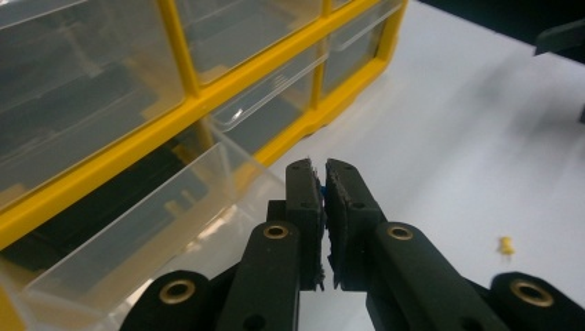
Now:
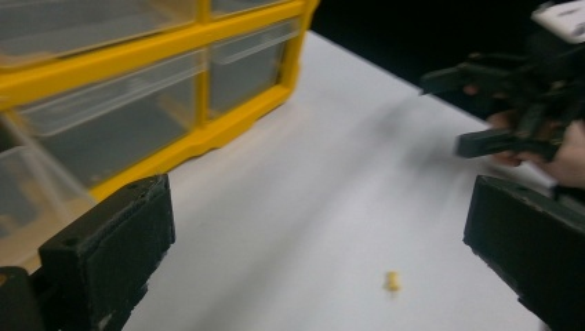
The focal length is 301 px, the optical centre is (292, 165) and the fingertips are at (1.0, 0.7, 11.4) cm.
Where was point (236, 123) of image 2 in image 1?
[342, 101]
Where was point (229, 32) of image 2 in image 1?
[345, 19]
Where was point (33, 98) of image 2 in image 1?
[218, 104]
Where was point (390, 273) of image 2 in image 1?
[503, 238]
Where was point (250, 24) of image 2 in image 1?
[361, 7]
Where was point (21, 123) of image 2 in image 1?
[213, 124]
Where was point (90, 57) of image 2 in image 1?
[250, 65]
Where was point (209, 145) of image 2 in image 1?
[320, 123]
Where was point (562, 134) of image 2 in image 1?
out of view
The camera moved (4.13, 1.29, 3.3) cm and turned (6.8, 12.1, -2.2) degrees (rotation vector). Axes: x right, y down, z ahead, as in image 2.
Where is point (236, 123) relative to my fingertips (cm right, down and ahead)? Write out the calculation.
Match in image 1: (342, 101)
Lens distortion: small
Corrected for the turn = (342, 101) rotated by (-6.8, -12.1, 2.2) degrees = (279, 139)
Parallax in x = 279 - 236 = 43 px
Pixels from centre = 279 - 292 = -13 px
Depth = (focal length × move right - pixels from centre × move ahead) / parallax = (301 × 4.13 - (-13) × 3.3) / 43 = (1243.13 - (-42.9)) / 43 = 1286.03 / 43 = 29.9 cm
Right of the camera = (x - centre x) × depth / focal length = (236 - 292) × 29.9 / 301 = -5.6 cm
Down from the camera = (y - centre y) × depth / focal length = (123 - 165) × 29.9 / 301 = -4.2 cm
Offset = (right, down, depth) - fingertips = (-5.6, -4.2, 29.9) - (1.0, 0.7, 11.4) = (-6.6, -4.9, 18.5) cm
Is that point where the fingertips would close? no
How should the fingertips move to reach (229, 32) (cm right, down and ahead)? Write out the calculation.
Match in image 1: (345, 19)
Lens distortion: small
Corrected for the turn = (345, 19) rotated by (-6.8, -12.1, 2.2) degrees = (284, 64)
Parallax in x = 284 - 229 = 55 px
Pixels from centre = 284 - 292 = -8 px
Depth = (focal length × move right - pixels from centre × move ahead) / parallax = (301 × 4.13 - (-8) × 3.3) / 55 = (1243.13 - (-26.4)) / 55 = 1269.53 / 55 = 23.1 cm
Right of the camera = (x - centre x) × depth / focal length = (229 - 292) × 23.1 / 301 = -4.8 cm
Down from the camera = (y - centre y) × depth / focal length = (32 - 165) × 23.1 / 301 = -10.2 cm
Offset = (right, down, depth) - fingertips = (-4.8, -10.2, 23.1) - (1.0, 0.7, 11.4) = (-5.8, -10.9, 11.7) cm
Is that point where the fingertips would close? no
